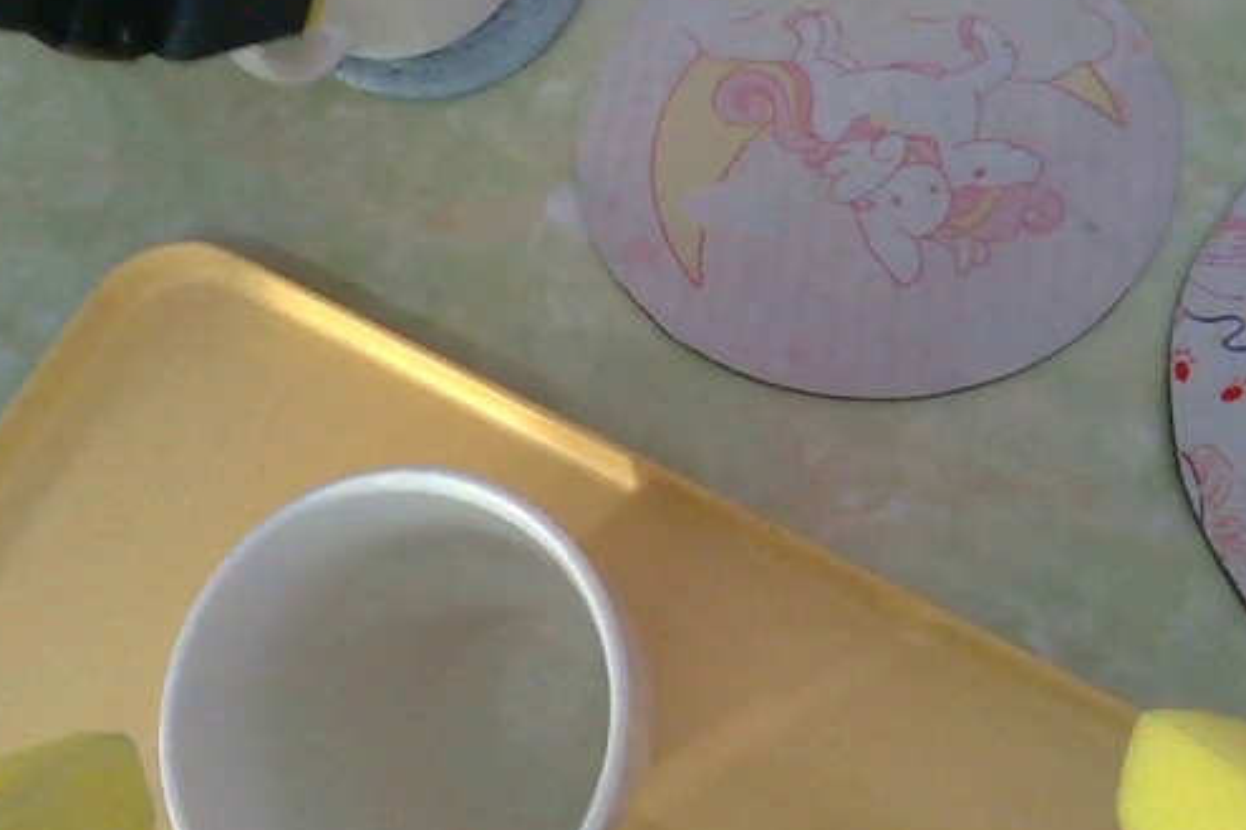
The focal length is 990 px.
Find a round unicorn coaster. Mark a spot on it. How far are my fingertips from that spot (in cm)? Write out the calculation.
Where the fingertips would meet: pixel (633, 769), depth ~ 9.3 cm
Round unicorn coaster: pixel (879, 142), depth ~ 30.2 cm
Forward = object depth - fingertip depth = 30.2 - 9.3 = 20.9 cm
Right of the fingertips ~ 8.0 cm
Down from the fingertips ~ -11.1 cm
Distance = sqrt(forward**2 + right**2 + down**2) = sqrt(20.9**2 + 8.0**2 + (-11.1)**2) = 25.0 cm
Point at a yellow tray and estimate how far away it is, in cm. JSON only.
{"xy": [873, 806], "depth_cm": 23.7}
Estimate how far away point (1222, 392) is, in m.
0.259
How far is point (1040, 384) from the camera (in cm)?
27.0
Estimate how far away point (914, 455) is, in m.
0.269
